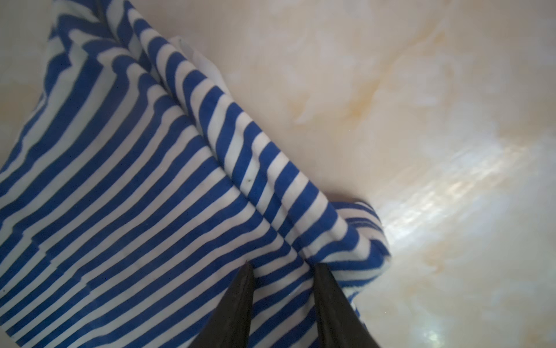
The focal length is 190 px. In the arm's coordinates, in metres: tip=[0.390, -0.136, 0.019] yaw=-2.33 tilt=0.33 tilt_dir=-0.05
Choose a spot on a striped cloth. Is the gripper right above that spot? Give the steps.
Striped cloth: pixel (151, 191)
Going straight down, the gripper lands at: (277, 281)
Error right in the image ≈ -0.066 m
Error up in the image ≈ 0.038 m
Image right, in the arm's axes = (cos(yaw), sin(yaw)) = (cos(-2.33), sin(-2.33)) = (-0.688, -0.725)
Image up, in the arm's axes = (-sin(yaw), cos(yaw)) = (0.725, -0.688)
Move = error right × image right + error up × image up = -0.066 × (-0.688, -0.725) + 0.038 × (0.725, -0.688) = (0.073, 0.022) m
New position = tip + move = (0.390, -0.136) + (0.073, 0.022) = (0.463, -0.114) m
Distance to move = √(0.073² + 0.022²) = 0.076 m
Lined up (within 0.02 m)? 0.076 ≥ 0.02, so no
